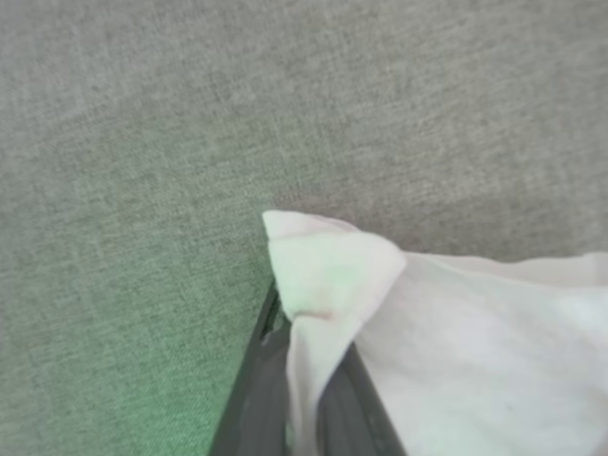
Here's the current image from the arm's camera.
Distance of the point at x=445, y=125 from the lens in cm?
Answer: 10.9
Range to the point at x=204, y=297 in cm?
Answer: 11.5
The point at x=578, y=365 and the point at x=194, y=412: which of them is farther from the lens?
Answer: point at x=194, y=412
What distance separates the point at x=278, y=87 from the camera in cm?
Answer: 11.1
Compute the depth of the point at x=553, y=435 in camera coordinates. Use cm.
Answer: 10.0
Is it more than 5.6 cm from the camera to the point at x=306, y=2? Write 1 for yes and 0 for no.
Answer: 1
